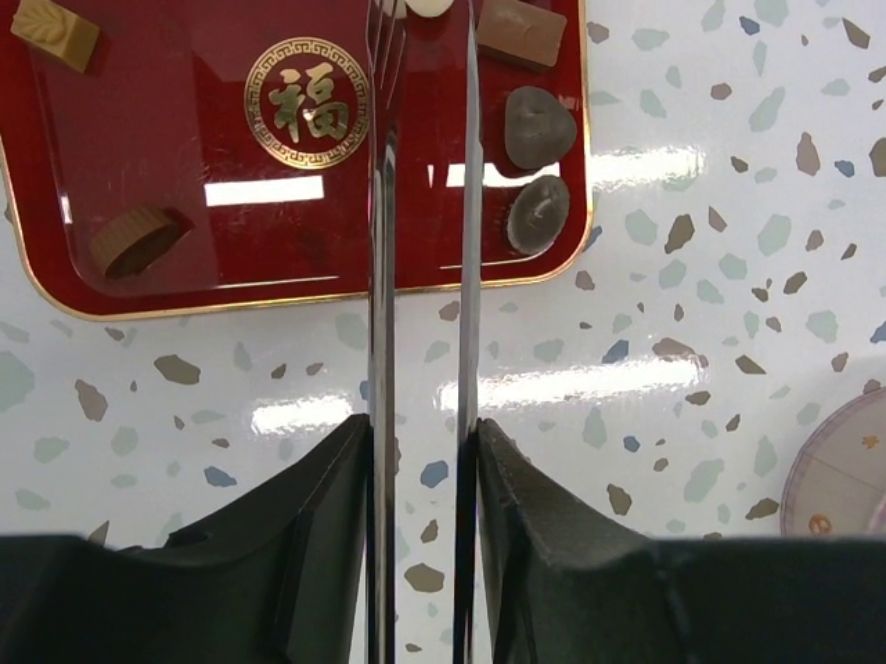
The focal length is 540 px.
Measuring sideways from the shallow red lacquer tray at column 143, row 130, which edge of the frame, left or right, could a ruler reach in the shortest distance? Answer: Left
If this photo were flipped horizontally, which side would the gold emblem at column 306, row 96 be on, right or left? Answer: Right
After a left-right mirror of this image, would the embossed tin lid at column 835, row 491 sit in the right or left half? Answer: Left
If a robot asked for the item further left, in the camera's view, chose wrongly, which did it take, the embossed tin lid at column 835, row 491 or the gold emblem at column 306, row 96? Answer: The embossed tin lid
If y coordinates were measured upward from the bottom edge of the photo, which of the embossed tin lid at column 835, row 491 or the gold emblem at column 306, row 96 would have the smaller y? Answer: The embossed tin lid
